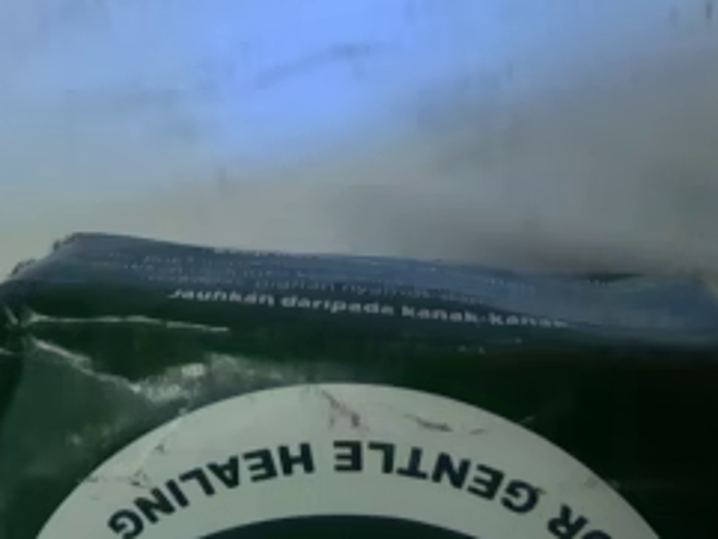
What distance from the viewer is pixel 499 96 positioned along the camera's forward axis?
0.186m

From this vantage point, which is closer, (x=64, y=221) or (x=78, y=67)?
(x=78, y=67)

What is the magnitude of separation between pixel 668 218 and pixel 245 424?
15.8cm

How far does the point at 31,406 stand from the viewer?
0.071 meters

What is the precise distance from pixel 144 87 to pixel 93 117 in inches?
0.53

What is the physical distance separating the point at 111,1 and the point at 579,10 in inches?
3.31

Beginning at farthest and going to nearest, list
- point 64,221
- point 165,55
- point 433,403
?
1. point 64,221
2. point 165,55
3. point 433,403

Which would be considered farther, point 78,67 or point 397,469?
point 78,67

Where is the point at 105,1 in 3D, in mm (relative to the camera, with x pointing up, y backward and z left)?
(49, -172, 46)

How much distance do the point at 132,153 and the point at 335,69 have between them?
4.7cm

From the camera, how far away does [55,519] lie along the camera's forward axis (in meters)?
0.072

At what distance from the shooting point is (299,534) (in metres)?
0.072

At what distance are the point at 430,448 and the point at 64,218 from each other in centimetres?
15.8

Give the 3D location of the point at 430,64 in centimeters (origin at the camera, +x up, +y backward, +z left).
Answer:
(3.9, -18.1, -1.3)

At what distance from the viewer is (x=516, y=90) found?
18.5 centimetres

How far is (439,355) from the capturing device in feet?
0.230

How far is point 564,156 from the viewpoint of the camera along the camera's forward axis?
196 millimetres

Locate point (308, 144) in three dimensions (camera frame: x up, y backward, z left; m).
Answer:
(0.025, -0.195, 0.011)

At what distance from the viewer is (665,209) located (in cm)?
20.7

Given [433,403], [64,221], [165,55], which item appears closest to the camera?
[433,403]

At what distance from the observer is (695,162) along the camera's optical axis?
19.7cm

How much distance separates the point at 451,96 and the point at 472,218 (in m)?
0.033
